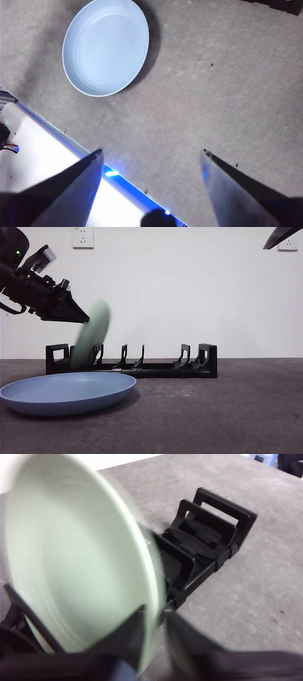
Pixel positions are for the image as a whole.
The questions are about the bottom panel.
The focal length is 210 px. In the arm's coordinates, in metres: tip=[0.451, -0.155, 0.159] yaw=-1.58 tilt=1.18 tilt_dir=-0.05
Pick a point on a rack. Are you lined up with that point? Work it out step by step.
Rack: pixel (208, 534)
Spot straight below the gripper: (154, 611)
Offset right in the picture: about 0.104 m
Offset up in the picture: about 0.235 m
Picture right, in the arm's axes = (cos(yaw), sin(yaw)) = (cos(-1.58), sin(-1.58)) = (-0.009, -1.000)
Picture up, in the arm's axes = (-sin(yaw), cos(yaw)) = (1.000, -0.009)
Move = offset right * picture right + offset up * picture up = 0.104 * (-0.009, -1.000) + 0.235 * (1.000, -0.009) = (0.234, -0.106) m
Goal = tip + move = (0.451, -0.155) + (0.234, -0.106) = (0.685, -0.261) m
Length of the move = sqrt(0.234^2 + (-0.106)^2) = 0.257 m
Lined up (within 0.02 m)? 0.257 >= 0.02, so no
